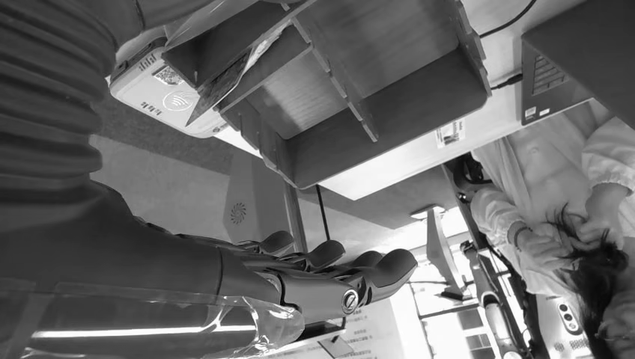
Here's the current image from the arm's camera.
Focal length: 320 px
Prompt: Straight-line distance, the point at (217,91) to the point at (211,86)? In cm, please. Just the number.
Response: 2.4

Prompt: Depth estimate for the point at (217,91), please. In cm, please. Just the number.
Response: 22.0

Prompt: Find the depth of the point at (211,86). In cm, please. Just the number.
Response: 23.9

